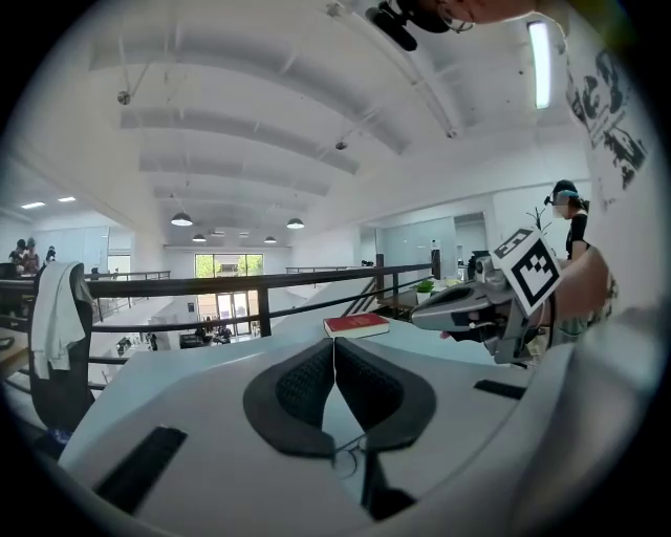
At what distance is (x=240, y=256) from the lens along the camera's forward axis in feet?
19.53

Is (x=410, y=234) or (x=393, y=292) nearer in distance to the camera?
(x=393, y=292)

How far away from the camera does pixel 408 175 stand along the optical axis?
3.36m

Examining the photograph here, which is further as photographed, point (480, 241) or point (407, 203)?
point (480, 241)

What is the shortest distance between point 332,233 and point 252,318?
5.01 m

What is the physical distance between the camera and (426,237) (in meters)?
4.87

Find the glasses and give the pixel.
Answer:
(346,456)

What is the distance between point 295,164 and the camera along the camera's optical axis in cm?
398.3

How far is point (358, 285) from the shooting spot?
149.34 inches

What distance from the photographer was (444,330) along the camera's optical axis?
0.518 ft

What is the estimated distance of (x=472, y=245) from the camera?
4.44 m

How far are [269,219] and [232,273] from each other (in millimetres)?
2787

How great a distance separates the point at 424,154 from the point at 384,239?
3466mm

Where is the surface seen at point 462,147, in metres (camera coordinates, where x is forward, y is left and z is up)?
(2.272, -2.655, 2.388)

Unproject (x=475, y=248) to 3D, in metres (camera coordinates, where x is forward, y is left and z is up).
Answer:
(4.362, -4.858, 0.504)

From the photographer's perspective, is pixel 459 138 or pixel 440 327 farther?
pixel 459 138

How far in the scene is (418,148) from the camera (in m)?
3.03

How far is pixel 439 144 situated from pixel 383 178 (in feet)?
5.52
